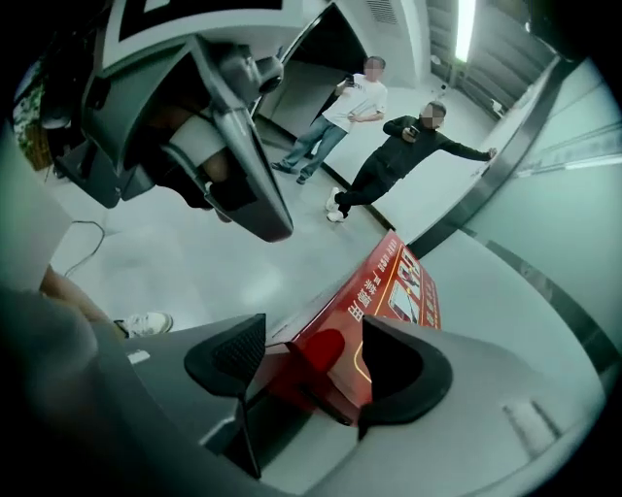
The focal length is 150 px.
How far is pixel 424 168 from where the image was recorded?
6.900ft

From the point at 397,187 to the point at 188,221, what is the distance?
3197 mm

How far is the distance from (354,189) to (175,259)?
5.087ft

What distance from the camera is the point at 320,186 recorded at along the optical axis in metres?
2.24

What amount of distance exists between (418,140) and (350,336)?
1489 millimetres

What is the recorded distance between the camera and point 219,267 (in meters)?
0.69

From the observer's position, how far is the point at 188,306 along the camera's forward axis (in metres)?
0.50

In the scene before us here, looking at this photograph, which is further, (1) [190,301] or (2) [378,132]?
(2) [378,132]

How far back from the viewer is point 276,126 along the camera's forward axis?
3.89m

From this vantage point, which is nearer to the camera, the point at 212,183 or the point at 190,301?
the point at 212,183

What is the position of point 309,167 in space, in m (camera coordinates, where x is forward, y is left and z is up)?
(1.733, 0.022, 0.998)

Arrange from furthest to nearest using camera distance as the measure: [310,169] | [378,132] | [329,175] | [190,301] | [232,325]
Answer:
[329,175], [378,132], [310,169], [190,301], [232,325]

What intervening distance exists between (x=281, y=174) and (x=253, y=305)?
165.0cm

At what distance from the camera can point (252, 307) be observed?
65.3 cm

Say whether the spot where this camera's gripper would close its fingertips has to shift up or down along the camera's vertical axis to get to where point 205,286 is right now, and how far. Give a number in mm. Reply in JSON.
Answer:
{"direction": "down", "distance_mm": 147}

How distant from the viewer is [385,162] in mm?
1080

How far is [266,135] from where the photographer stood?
2.79 metres

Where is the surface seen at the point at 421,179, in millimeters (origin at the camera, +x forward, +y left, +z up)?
(2191, -2044, 1233)

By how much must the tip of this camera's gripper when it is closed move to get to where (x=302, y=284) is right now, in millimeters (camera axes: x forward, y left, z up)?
(779, 46, -194)

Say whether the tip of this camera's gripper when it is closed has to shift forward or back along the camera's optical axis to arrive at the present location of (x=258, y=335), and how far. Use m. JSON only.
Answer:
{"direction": "back", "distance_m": 0.029}

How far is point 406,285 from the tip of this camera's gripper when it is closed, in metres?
0.19

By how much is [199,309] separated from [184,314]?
0.07 meters

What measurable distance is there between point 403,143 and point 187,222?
168.7cm

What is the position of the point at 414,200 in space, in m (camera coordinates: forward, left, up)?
(2.382, -1.974, 0.859)

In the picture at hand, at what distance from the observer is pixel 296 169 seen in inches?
80.16

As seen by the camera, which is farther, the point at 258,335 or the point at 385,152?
the point at 385,152

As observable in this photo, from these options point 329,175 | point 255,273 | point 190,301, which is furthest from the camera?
point 329,175
